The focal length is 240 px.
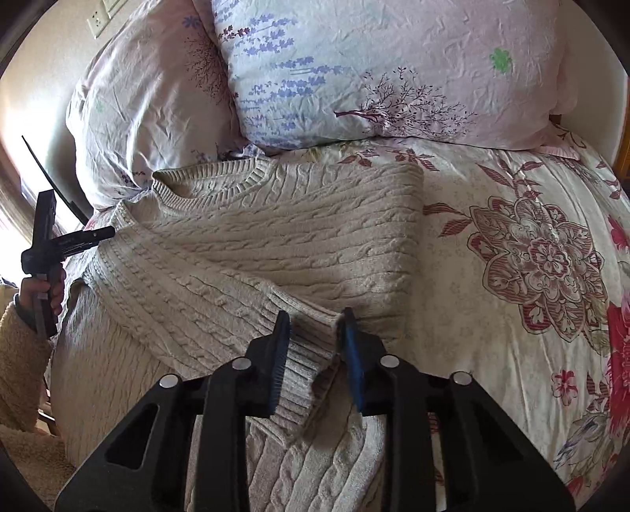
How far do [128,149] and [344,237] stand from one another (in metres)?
0.366

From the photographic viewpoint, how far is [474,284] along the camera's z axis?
0.129m

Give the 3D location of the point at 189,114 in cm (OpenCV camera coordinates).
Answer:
(-15.9, -17.9, 24.1)

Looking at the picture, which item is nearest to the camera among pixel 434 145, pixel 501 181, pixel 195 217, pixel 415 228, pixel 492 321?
pixel 492 321

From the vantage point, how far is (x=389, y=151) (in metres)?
0.229

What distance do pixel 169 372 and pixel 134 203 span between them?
35.2cm

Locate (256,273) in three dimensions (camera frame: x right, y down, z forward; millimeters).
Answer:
(-41, 13, 168)

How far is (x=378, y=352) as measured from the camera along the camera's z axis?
3.32 inches

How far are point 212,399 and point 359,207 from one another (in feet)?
0.488

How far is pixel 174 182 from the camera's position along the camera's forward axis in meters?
0.313

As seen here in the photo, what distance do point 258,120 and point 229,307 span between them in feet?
0.727

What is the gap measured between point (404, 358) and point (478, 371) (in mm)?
45

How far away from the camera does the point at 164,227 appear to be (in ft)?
0.810

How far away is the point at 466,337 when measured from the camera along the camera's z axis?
11.2cm

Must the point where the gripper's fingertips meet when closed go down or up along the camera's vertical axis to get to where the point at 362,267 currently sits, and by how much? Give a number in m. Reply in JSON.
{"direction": "up", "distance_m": 0.029}

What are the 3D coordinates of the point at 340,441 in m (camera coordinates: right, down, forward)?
(0.013, 0.091, 0.093)

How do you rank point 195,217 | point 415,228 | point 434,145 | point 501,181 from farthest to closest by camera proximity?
point 195,217 > point 434,145 > point 501,181 > point 415,228

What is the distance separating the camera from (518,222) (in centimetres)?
14.4

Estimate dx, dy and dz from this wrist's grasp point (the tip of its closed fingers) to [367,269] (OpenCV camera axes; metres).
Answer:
(0.030, -0.029, 0.009)

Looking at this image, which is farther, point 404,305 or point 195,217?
point 195,217

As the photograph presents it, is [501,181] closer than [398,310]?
No

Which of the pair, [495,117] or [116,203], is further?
[116,203]

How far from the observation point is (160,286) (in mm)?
183

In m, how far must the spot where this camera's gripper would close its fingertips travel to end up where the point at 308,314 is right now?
0.009

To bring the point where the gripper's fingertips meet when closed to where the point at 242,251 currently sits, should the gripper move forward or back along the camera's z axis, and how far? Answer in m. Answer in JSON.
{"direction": "forward", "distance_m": 0.058}

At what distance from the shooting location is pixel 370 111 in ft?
0.676
